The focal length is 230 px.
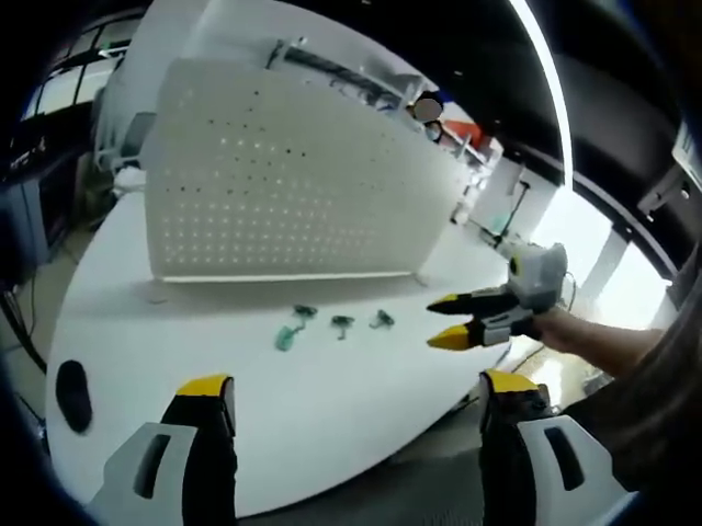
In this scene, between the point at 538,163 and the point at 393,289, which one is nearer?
the point at 393,289

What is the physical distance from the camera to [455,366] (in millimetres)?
438

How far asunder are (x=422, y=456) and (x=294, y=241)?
1.413 feet

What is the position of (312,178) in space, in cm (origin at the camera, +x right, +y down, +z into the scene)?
(-7.1, -15.1, 36.7)

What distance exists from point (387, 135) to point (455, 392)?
1.659 feet

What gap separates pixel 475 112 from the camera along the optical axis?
9.927ft

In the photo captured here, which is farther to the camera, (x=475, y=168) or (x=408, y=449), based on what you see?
(x=475, y=168)

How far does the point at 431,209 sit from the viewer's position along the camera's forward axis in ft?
1.889

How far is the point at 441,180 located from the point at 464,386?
479 mm

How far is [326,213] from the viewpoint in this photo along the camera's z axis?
0.427 meters

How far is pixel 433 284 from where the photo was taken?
2.381 ft

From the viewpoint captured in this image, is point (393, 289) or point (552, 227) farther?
point (552, 227)

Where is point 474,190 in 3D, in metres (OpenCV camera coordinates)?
(2.506, -1.627, 4.209)

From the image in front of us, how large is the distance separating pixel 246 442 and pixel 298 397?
102 millimetres

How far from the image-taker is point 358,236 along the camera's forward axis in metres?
0.505

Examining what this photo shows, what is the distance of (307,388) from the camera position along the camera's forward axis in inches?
11.67

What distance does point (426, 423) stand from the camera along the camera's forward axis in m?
0.302

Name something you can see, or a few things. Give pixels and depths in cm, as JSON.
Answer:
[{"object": "white table", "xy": [329, 416], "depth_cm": 26.9}, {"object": "upright white pegboard", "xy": [275, 186], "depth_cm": 34.4}]
